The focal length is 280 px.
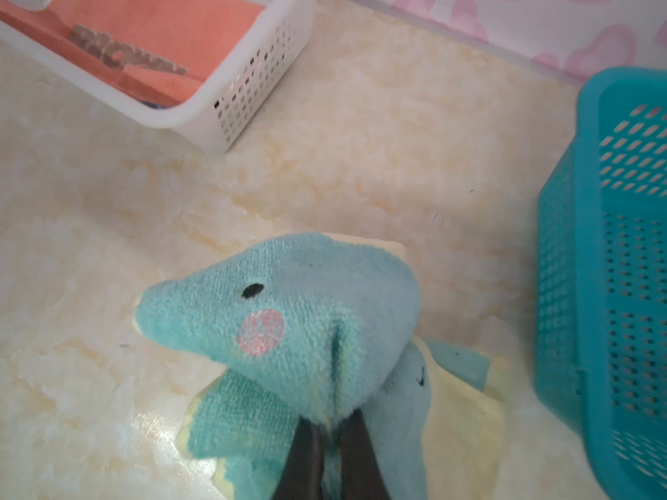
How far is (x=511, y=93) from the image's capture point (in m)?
0.33

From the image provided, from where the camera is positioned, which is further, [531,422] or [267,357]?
[531,422]

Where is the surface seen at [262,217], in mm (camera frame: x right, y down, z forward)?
(-76, -32, 295)

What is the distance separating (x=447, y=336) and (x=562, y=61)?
348 millimetres

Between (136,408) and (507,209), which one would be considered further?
(507,209)

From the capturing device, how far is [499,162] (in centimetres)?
30.3

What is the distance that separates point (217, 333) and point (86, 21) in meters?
0.41

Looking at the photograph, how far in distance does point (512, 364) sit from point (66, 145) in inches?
20.74

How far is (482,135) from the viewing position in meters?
0.31

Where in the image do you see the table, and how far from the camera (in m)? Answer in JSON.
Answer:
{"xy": [60, 217], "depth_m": 0.302}

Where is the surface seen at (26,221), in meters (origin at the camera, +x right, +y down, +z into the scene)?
(-0.339, -0.030, 0.302)

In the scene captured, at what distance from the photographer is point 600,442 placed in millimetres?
145

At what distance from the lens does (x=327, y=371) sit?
90mm

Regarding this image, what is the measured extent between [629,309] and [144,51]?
0.53 meters

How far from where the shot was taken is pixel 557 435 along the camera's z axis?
237mm

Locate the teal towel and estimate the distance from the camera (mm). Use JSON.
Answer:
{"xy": [299, 303], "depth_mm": 101}

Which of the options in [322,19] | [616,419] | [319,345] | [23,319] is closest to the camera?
[319,345]

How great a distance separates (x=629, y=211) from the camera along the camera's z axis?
0.28 m

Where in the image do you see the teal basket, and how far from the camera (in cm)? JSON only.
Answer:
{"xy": [645, 259], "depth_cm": 26.9}

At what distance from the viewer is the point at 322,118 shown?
324 mm
